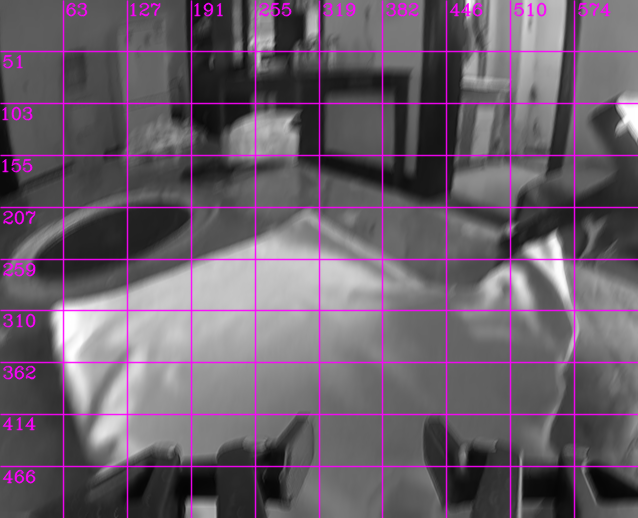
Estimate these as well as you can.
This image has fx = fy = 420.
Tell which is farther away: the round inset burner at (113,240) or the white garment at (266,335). Seen from the camera, of the round inset burner at (113,240) and the white garment at (266,335) the further one is the round inset burner.
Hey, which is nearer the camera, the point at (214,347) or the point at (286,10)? From the camera's viewpoint, the closer of the point at (214,347) and the point at (286,10) is the point at (214,347).
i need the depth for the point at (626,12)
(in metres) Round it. The depth of the point at (626,12) is 1.1 m.
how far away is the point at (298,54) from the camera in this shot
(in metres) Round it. The point at (298,54) lies at roughly 2.2 m from the camera.
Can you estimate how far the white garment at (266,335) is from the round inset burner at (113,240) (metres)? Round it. The round inset burner at (113,240) and the white garment at (266,335) are 0.3 m apart.
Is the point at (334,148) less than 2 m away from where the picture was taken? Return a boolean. False
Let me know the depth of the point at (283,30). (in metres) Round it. The picture puts the point at (283,30) at a depth of 3.0 m.
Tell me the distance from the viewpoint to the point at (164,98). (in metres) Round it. Looking through the camera, the point at (164,98) is about 3.7 m away.
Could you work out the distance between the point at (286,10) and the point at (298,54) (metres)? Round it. The point at (298,54) lies at a distance from the point at (286,10) of about 1.0 m.
